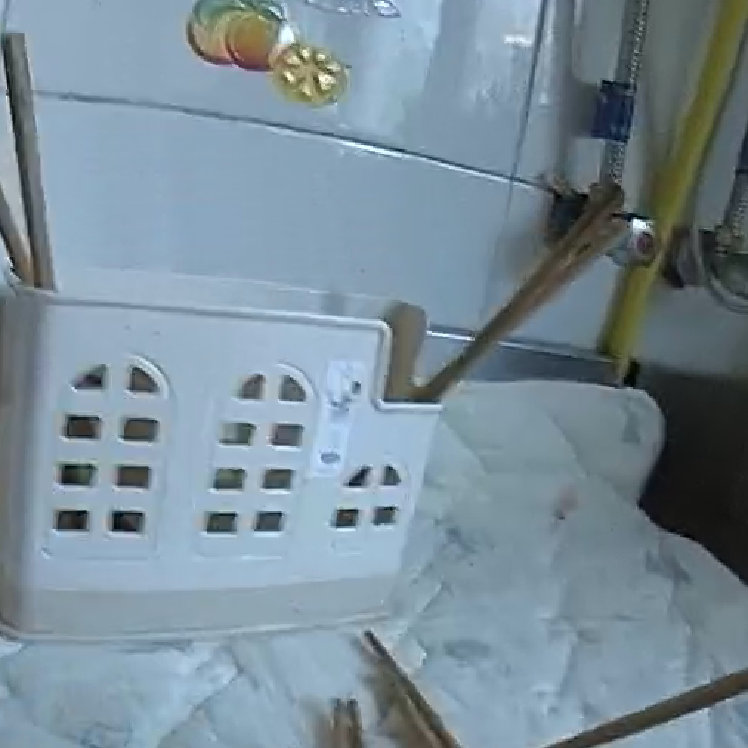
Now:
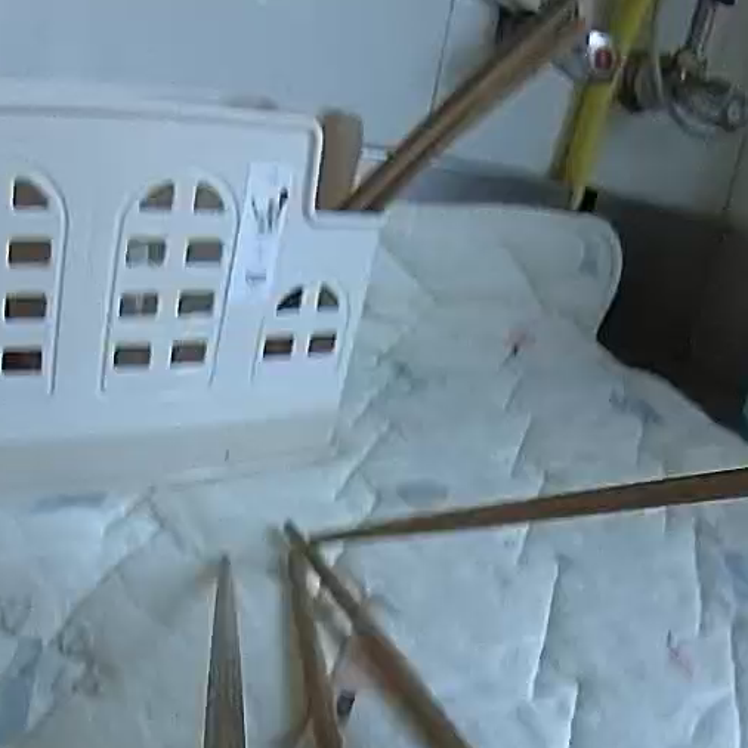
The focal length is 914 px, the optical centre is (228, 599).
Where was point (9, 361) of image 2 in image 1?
[116, 521]
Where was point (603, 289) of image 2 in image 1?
[645, 456]
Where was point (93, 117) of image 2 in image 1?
[198, 317]
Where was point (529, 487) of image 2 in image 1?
[564, 644]
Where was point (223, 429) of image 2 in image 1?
[296, 588]
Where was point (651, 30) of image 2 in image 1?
[691, 208]
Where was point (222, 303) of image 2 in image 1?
[300, 479]
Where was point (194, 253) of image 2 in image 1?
[278, 436]
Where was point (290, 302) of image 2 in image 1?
[358, 479]
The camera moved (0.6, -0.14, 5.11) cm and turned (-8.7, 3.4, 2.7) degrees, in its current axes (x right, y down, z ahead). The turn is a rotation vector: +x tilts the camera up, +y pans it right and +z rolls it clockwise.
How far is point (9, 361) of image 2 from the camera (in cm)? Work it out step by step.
Match in image 1: (116, 521)
Lens distortion: too large to triangulate
Depth by eye ≈ 29.5 cm
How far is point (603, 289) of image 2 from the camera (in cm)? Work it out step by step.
Match in image 1: (645, 456)
Lens distortion: too large to triangulate
Depth by eye ≈ 57.8 cm
